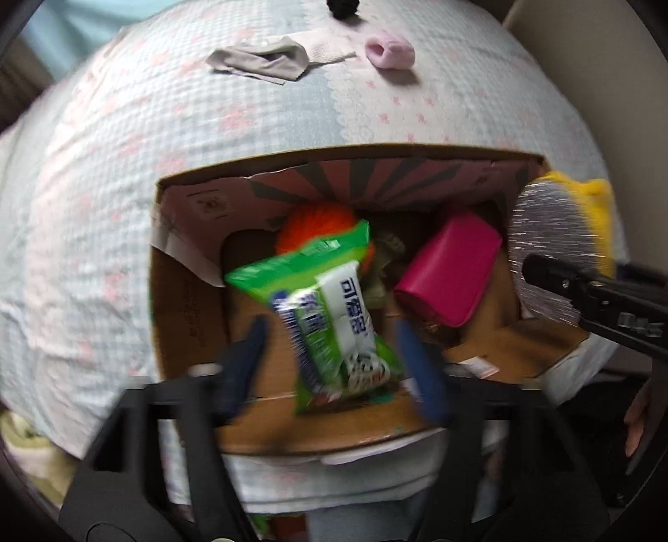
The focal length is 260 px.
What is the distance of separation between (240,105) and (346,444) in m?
0.346

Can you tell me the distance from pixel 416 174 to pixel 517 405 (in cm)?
16.1

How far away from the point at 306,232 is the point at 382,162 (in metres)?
0.069

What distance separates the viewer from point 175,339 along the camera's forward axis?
133 millimetres

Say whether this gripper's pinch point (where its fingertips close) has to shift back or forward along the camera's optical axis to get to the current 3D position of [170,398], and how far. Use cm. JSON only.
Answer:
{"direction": "back", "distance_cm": 6.9}

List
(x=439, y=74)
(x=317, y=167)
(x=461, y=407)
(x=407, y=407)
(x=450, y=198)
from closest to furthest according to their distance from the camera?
1. (x=461, y=407)
2. (x=407, y=407)
3. (x=317, y=167)
4. (x=450, y=198)
5. (x=439, y=74)

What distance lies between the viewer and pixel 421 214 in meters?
0.236

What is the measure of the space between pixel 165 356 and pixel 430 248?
0.204 meters

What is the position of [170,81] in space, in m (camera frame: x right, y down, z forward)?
(-0.251, -0.267, 0.267)

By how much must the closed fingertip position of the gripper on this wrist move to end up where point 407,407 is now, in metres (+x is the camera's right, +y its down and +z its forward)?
(0.045, 0.059, 0.002)

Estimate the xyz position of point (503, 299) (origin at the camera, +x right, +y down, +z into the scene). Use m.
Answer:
(0.175, 0.047, 0.223)

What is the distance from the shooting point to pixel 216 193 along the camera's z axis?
0.531 ft

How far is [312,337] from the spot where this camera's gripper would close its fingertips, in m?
0.015

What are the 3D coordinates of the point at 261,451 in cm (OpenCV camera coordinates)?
(-4.0, 10.8, 10.6)

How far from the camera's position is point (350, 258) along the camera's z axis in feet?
0.497

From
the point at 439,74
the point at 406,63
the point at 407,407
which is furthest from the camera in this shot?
the point at 439,74

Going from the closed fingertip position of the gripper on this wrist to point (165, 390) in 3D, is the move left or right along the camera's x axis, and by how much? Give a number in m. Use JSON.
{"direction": "left", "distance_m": 0.057}

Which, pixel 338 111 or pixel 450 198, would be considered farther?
pixel 338 111

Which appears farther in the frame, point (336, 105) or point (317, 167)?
point (336, 105)

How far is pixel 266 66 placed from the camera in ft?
0.892

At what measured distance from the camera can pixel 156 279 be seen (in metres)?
0.128

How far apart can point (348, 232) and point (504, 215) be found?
18.8 cm

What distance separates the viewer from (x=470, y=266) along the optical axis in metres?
0.191

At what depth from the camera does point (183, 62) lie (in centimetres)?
27.5

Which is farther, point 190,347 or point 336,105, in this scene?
point 336,105

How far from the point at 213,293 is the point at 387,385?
0.154 metres

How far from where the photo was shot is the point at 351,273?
14.5cm
